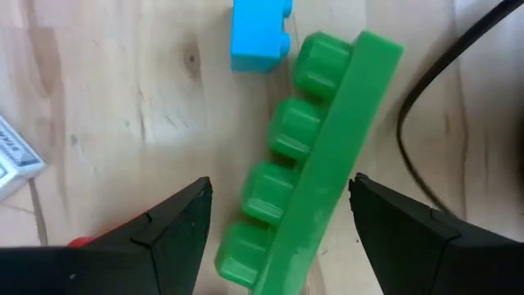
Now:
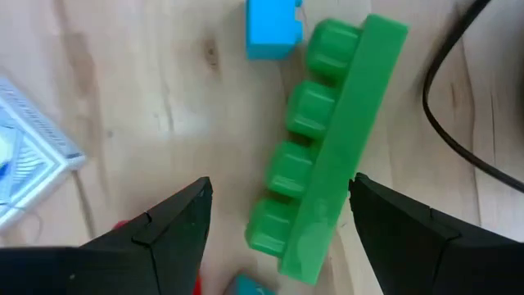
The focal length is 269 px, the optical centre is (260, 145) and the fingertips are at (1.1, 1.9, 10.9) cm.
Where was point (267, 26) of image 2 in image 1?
[252, 36]
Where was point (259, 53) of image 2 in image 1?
[244, 65]
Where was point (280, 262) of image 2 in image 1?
[251, 292]
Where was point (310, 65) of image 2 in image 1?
[298, 82]
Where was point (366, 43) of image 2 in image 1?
[358, 62]
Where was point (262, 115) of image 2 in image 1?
[243, 130]
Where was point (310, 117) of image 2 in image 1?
[294, 137]
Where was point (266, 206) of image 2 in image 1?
[239, 231]
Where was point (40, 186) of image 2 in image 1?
out of view
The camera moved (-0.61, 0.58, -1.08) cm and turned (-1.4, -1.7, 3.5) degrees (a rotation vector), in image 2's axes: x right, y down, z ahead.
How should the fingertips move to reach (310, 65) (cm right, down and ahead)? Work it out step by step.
In image 1: (298, 82)
Lens distortion: small
With the camera's turn undone = (298, 82) rotated by (1.4, 1.7, -3.5) degrees = (302, 72)
Parallax in x = 302 - 310 = -8 px, too small to triangulate
Depth by eye ≈ 12.6 cm
Right of the camera = (x - centre x) * depth / focal length = (310 - 260) * 12.6 / 269 = 2.3 cm
Down from the camera = (y - centre y) * depth / focal length = (65 - 145) * 12.6 / 269 = -3.7 cm
From the fingertips = (right, down, depth) - fingertips = (2.3, -3.7, 12.6) - (1.1, 1.9, 10.9) = (1.2, -5.6, 1.7) cm
Between the fingers? no
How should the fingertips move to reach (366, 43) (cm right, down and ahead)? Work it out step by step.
In image 1: (358, 62)
Lens distortion: small
With the camera's turn undone = (358, 62) rotated by (1.4, 1.7, -3.5) degrees = (362, 48)
Parallax in y = 48 - 43 = 5 px, too small to triangulate
Depth by eye ≈ 11.7 cm
Right of the camera = (x - centre x) * depth / focal length = (366 - 260) * 11.7 / 269 = 4.6 cm
Down from the camera = (y - centre y) * depth / focal length = (43 - 145) * 11.7 / 269 = -4.4 cm
From the fingertips = (right, down, depth) - fingertips = (4.6, -4.4, 11.7) - (1.1, 1.9, 10.9) = (3.5, -6.3, 0.8) cm
Between the fingers? no
